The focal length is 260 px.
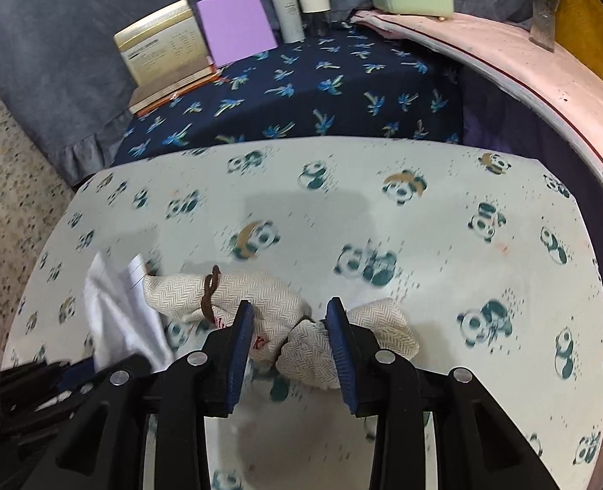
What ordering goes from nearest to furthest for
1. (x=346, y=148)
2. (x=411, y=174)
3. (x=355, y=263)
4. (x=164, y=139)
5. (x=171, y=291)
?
(x=171, y=291)
(x=355, y=263)
(x=411, y=174)
(x=346, y=148)
(x=164, y=139)

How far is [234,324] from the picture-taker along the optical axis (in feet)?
0.320

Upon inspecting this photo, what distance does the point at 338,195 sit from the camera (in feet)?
0.611

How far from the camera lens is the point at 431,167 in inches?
7.32

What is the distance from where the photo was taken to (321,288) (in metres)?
0.152

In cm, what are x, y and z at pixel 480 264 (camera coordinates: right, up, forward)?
(11.1, -1.2, 13.7)

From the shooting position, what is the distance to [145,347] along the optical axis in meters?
0.128

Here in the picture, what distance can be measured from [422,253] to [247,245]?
11.5 cm

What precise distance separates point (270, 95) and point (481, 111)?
436 millimetres

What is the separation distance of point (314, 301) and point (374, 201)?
8.1cm

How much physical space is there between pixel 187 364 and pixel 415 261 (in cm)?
13.1

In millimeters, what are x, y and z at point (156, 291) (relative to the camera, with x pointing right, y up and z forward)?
(-77, -25, 124)

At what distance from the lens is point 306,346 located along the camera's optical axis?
0.388ft

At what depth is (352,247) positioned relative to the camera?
161mm

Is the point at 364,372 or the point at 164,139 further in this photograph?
the point at 164,139

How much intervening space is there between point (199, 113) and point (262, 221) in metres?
0.319

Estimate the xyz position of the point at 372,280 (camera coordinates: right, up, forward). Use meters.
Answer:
(0.041, -0.020, 0.147)

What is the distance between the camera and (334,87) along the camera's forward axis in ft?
1.215

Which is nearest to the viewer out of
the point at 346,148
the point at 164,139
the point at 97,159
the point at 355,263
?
the point at 355,263

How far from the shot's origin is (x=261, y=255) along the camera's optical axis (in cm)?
17.3

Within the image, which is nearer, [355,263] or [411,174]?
[355,263]

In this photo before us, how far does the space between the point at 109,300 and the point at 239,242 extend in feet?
0.319

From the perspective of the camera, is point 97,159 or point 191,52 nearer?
point 191,52
